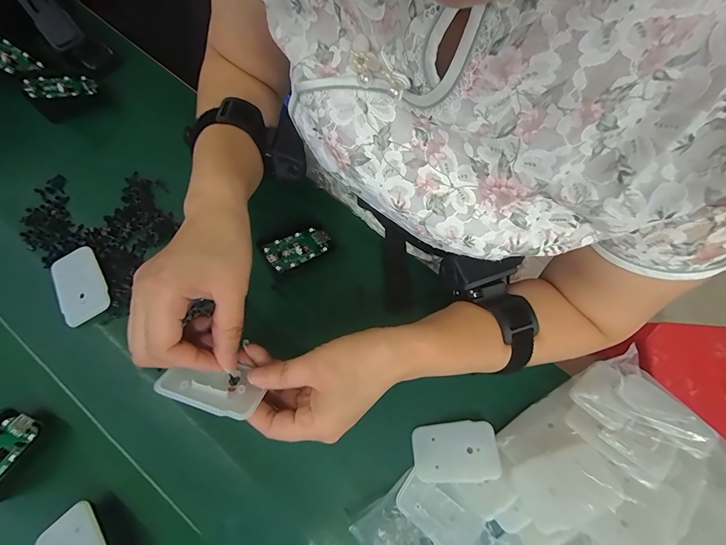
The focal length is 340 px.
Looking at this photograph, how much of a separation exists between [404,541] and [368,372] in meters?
0.16

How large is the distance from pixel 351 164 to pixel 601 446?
285 mm

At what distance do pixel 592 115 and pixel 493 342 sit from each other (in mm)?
162

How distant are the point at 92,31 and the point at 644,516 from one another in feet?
2.31

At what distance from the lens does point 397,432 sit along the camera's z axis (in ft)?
1.00

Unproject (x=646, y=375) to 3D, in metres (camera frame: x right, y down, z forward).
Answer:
(0.252, 0.091, 0.302)

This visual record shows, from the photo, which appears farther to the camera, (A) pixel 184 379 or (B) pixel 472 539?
(B) pixel 472 539

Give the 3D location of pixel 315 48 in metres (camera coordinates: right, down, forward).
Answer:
(-0.031, -0.148, 0.225)

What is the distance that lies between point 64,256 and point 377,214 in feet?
0.99

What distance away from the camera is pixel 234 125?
28.6 cm

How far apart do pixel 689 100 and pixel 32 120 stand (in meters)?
0.58

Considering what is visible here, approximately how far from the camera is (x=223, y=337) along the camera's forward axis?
233 millimetres

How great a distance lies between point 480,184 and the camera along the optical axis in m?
0.22

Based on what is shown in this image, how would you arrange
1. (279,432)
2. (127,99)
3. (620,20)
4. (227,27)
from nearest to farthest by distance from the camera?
(620,20)
(279,432)
(227,27)
(127,99)

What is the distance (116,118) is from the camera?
1.387ft

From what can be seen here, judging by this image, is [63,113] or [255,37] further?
[63,113]

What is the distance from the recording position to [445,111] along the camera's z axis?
7.48 inches

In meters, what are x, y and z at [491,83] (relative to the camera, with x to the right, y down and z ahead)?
(0.062, -0.092, 0.165)

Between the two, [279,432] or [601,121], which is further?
[279,432]

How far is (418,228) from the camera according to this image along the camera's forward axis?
0.832 feet

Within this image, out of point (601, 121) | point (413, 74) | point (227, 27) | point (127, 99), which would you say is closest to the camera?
point (601, 121)

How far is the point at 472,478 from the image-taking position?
27.5 cm

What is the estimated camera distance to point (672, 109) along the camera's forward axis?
148mm
